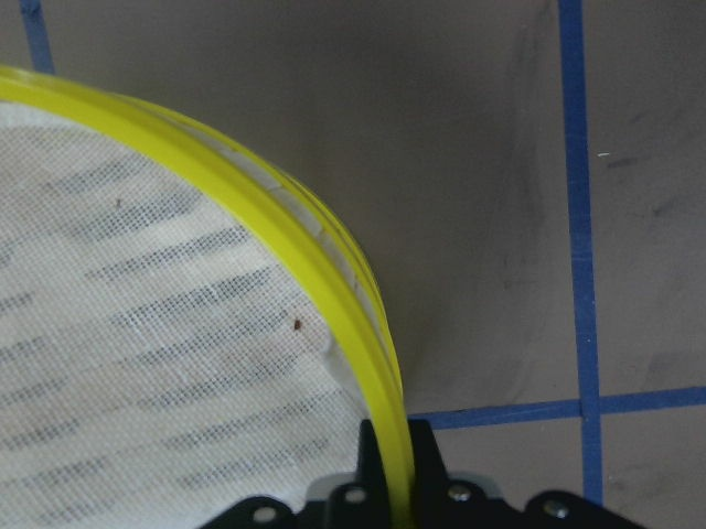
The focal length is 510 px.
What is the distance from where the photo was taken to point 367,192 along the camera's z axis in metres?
0.24

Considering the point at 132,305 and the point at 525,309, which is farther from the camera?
the point at 525,309

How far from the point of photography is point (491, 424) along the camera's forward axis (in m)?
0.26

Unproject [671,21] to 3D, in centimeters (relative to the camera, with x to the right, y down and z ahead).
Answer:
(13.6, -10.5, 22.0)

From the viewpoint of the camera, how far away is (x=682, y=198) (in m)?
0.23

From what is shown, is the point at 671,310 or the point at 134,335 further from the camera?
the point at 671,310

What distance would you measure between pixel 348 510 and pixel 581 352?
0.603 ft

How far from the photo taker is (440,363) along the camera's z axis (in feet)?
0.84

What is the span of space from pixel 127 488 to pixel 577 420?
21.0 cm

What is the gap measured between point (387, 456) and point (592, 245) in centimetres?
17.1

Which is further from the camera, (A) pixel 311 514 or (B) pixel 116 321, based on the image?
(B) pixel 116 321

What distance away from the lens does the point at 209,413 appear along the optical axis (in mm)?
152

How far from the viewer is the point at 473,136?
23.4 centimetres

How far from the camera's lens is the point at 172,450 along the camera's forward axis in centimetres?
15.2

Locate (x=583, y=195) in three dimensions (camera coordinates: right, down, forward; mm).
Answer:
(104, -31, 237)

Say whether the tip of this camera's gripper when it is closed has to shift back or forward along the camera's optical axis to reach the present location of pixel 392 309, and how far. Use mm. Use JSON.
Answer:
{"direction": "forward", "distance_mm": 93}

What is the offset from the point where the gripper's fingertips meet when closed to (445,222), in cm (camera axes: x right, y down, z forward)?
(3.0, -7.9, 8.3)

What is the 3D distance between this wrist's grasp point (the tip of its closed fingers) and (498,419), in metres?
0.12

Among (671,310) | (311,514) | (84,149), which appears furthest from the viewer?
(671,310)

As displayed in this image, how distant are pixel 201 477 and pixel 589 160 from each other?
206 millimetres

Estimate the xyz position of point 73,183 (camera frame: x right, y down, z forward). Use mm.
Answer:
(-80, -22, 143)

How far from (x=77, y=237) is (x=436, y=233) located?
153 mm

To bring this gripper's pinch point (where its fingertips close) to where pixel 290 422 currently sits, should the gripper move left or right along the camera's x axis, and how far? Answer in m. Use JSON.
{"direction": "left", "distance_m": 0.031}

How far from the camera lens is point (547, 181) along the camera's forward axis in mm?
237

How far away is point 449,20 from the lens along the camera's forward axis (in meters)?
0.23

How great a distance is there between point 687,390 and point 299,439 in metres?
0.21

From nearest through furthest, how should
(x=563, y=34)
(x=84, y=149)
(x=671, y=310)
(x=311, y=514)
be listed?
(x=311, y=514), (x=84, y=149), (x=563, y=34), (x=671, y=310)
